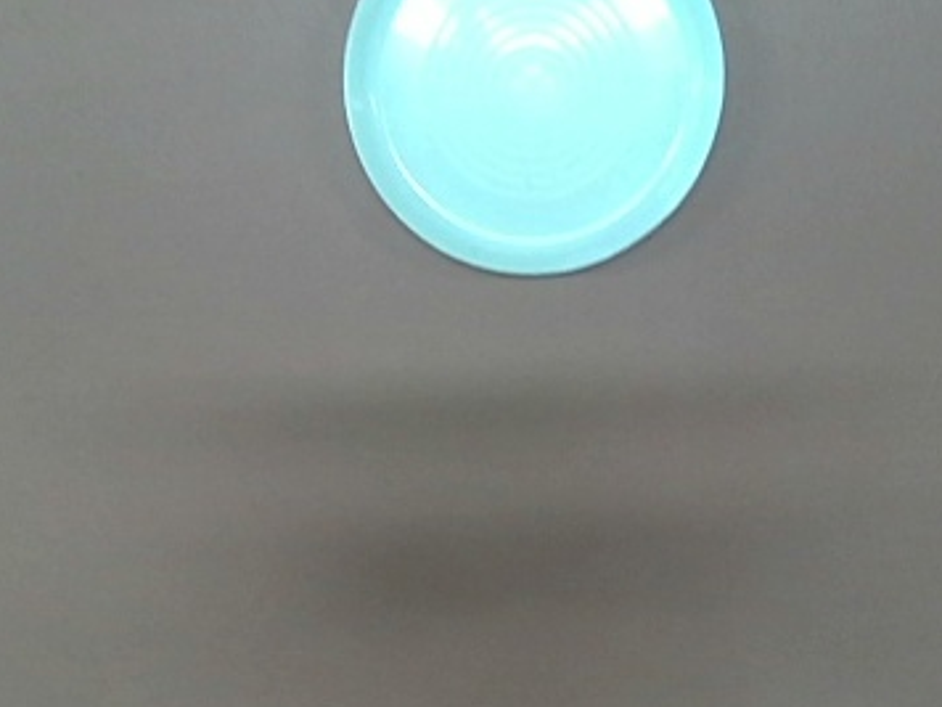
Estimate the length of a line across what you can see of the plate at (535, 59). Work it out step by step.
True size: about 18.6 cm
Edges: (345, 76), (723, 76)
Size in the image = 723 - 345 = 378 px
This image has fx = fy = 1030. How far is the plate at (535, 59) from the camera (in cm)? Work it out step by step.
Distance = focal length * true size / size in the image = 1030 * 18.6 / 378 = 50.7 cm
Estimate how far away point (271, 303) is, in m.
0.543
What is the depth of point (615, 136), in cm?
51.0
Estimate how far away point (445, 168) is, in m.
0.518
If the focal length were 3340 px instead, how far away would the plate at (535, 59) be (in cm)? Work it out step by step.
Distance = focal length * true size / size in the image = 3340 * 18.6 / 378 = 164.3 cm
